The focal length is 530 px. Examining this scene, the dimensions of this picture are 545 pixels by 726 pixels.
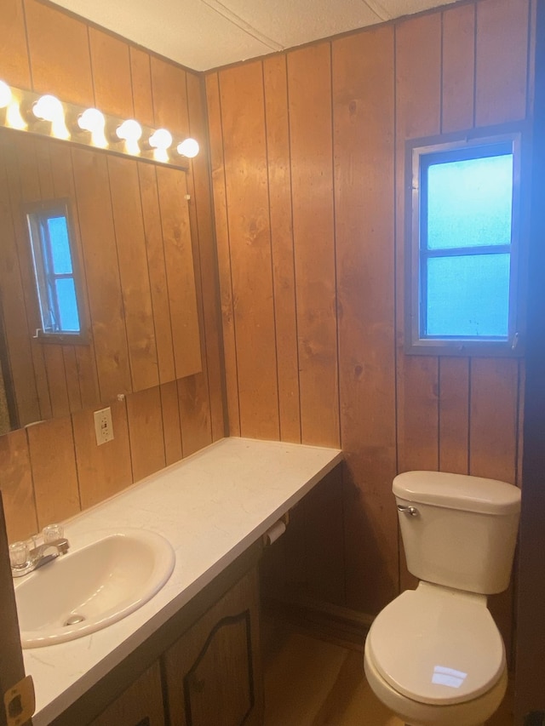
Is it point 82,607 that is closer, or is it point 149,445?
point 82,607

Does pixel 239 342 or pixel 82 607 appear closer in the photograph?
pixel 82 607

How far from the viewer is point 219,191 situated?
2.12m

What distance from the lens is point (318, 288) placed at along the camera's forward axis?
6.55 ft

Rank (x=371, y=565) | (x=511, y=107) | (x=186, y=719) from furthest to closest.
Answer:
(x=371, y=565) > (x=511, y=107) > (x=186, y=719)

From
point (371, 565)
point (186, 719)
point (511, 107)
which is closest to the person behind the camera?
point (186, 719)

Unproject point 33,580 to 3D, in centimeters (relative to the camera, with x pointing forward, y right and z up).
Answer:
(129, -58, -53)

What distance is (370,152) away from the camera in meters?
1.83

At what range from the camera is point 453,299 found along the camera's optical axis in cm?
181

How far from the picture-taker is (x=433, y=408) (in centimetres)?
186

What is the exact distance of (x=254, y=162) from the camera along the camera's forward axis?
203cm

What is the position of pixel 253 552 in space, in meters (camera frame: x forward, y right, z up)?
(1.54, -0.06, -0.55)

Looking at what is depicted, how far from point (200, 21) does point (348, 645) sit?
7.57 ft

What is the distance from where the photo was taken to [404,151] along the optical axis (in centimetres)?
177

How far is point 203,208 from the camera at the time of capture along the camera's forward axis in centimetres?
211

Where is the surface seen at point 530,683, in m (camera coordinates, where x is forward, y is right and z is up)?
(0.67, 0.32, -0.40)

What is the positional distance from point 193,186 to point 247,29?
562 millimetres

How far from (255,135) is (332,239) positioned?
0.50 metres

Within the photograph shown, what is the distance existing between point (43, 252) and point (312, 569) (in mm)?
1587

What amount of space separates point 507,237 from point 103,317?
1306 mm

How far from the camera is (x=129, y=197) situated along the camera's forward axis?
174cm

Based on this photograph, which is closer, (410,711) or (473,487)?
(410,711)

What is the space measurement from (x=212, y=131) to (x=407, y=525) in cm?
165
